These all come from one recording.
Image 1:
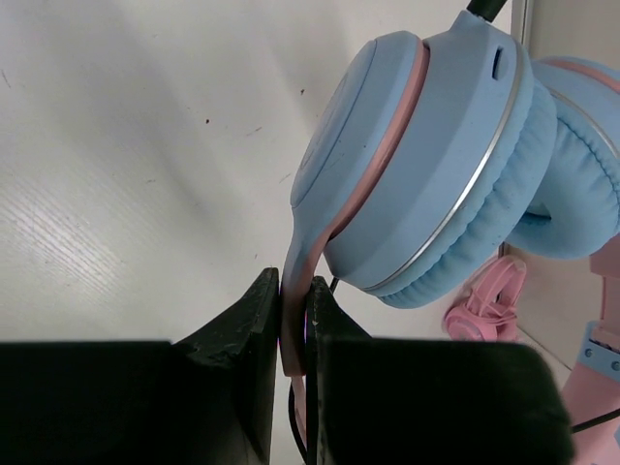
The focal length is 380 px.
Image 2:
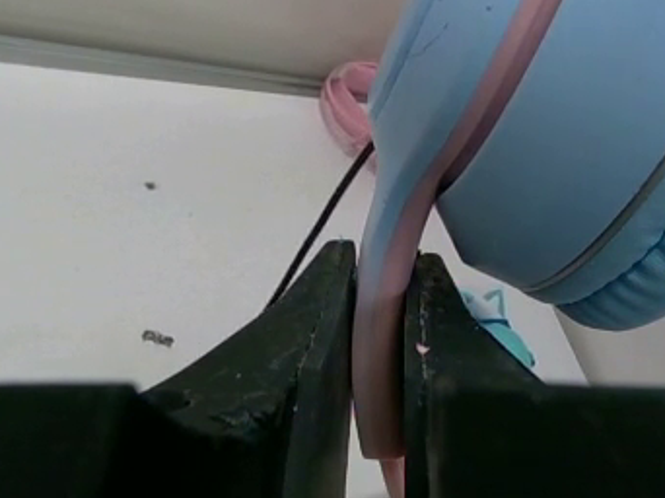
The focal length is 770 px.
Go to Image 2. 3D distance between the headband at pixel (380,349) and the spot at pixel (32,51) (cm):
79.1
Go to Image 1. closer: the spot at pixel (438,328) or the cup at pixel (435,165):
cup at pixel (435,165)
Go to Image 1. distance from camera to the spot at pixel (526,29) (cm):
45.2
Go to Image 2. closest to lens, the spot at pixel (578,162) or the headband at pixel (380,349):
spot at pixel (578,162)
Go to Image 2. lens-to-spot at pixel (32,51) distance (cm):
81.4
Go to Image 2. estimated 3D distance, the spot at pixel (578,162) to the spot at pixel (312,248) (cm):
77.2
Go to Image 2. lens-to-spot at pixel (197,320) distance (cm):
74.9
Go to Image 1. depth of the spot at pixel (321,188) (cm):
11.2
